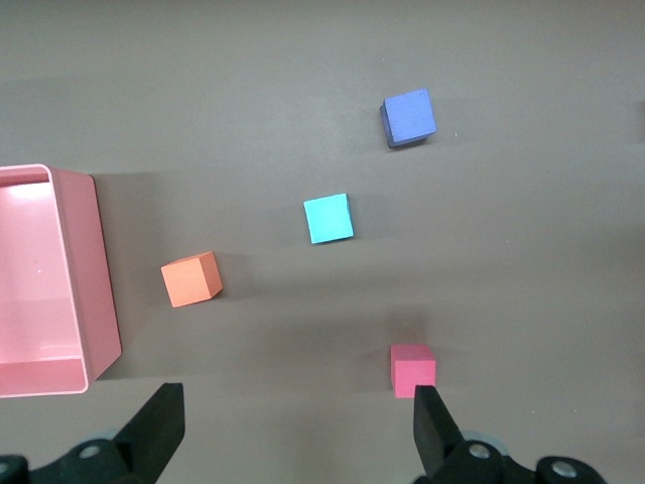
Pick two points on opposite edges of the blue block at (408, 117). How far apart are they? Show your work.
Physical size ≈ 6.4 cm
Edges: (402, 93), (414, 141)
Apparent size = sqrt((414 - 402)^2 + (141 - 93)^2) = 49 px
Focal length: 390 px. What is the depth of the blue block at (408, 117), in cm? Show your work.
Depth = focal length * physical size / apparent size = 390 * 6.4 / 49 = 50.9 cm
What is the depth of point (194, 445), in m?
0.67
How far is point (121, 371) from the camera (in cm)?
65.4
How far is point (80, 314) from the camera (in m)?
0.54
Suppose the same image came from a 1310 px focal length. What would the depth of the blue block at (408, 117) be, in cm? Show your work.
Depth = focal length * physical size / apparent size = 1310 * 6.4 / 49 = 171.1 cm
